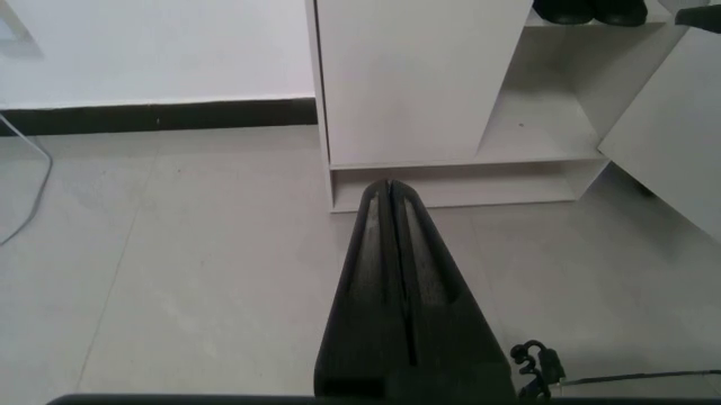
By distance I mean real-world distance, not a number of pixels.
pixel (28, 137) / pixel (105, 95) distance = 24.5 cm
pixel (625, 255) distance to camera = 72.9 cm
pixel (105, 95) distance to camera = 81.2 cm
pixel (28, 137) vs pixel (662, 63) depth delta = 34.5 cm
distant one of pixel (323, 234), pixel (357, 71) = Pixel (323, 234)
